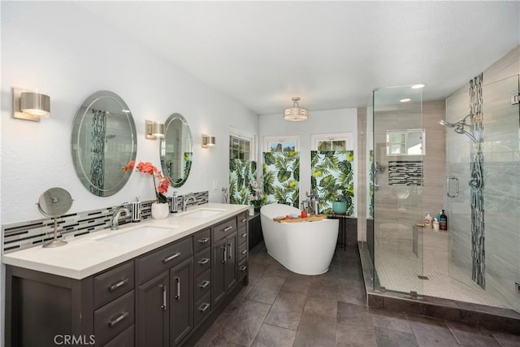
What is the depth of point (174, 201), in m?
2.44
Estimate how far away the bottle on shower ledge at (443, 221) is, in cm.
365.4
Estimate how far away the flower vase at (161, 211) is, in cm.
220.7
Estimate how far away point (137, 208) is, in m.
2.02
